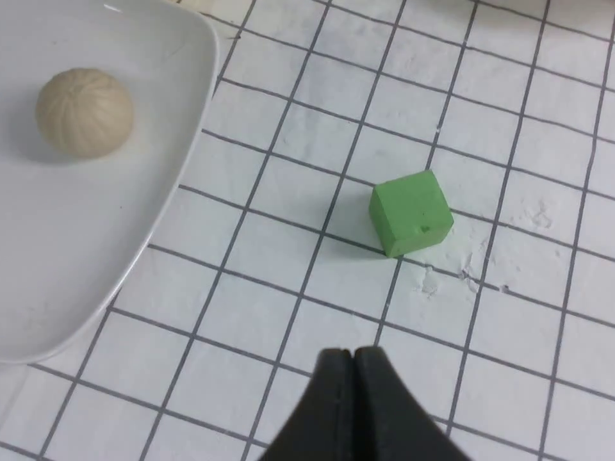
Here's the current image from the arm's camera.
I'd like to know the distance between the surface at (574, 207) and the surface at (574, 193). 1.0 cm.
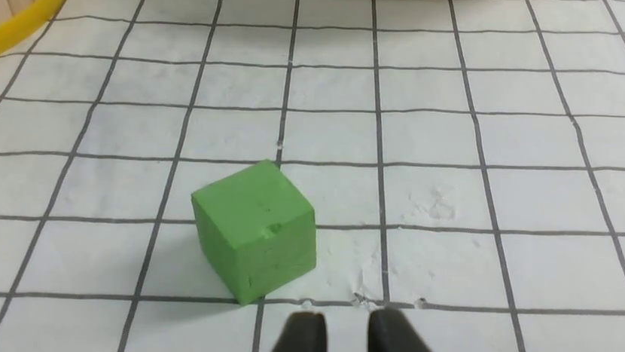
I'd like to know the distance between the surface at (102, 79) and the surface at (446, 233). 21.0 cm.
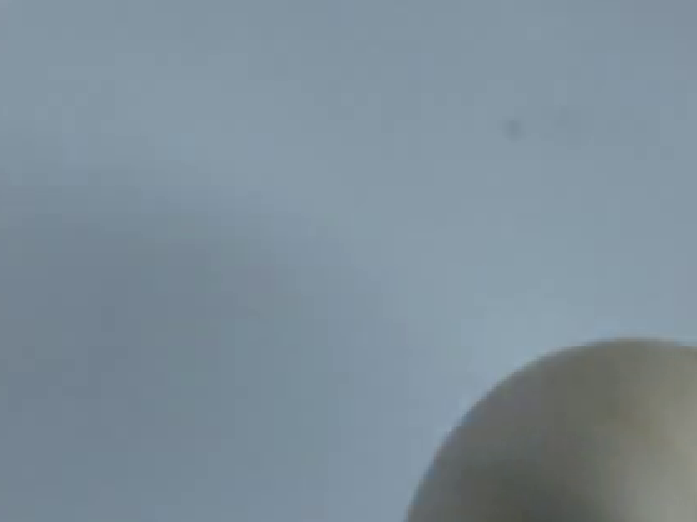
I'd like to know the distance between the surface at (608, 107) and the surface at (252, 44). 5.9 cm.
